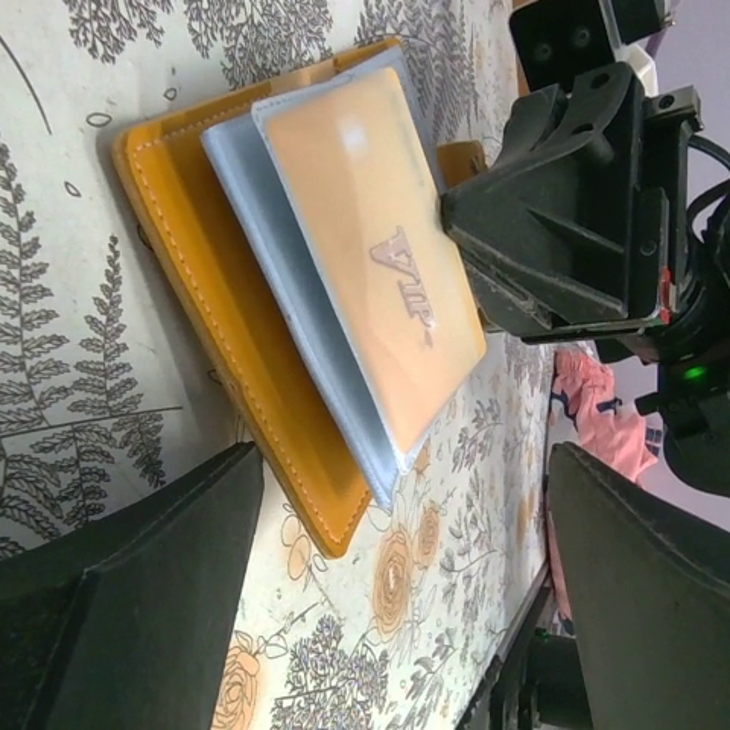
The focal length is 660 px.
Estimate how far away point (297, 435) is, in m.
0.150
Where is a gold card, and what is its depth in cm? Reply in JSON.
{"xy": [342, 140], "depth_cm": 14.5}
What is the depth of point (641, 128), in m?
0.247
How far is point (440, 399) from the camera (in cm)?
17.7
